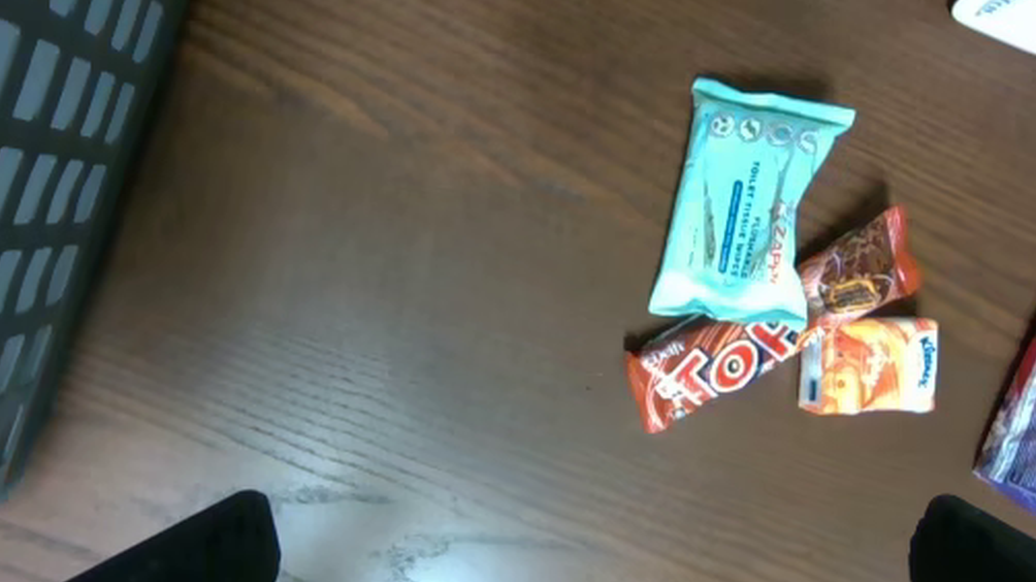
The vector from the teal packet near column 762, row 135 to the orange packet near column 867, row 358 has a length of 0.137 m.
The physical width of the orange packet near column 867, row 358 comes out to 0.050 m.
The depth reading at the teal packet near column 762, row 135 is 0.346 m.
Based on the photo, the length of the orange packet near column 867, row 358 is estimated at 0.074 m.
